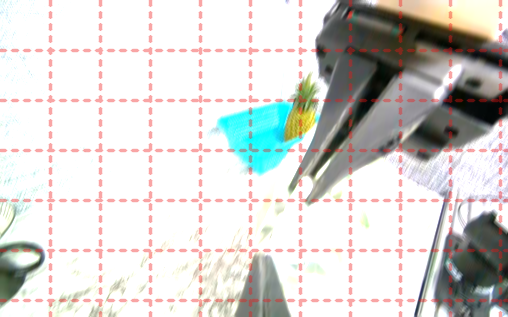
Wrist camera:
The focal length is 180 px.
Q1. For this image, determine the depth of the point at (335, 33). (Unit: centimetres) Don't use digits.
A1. Ten centimetres

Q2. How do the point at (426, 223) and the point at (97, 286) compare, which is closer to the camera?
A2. The point at (97, 286)

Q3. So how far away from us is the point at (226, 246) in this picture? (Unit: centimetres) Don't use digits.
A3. Thirty-eight centimetres

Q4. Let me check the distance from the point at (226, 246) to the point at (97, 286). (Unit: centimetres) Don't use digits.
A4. Twenty-three centimetres

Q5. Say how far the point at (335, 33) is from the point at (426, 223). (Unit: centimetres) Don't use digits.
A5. Fifty-one centimetres

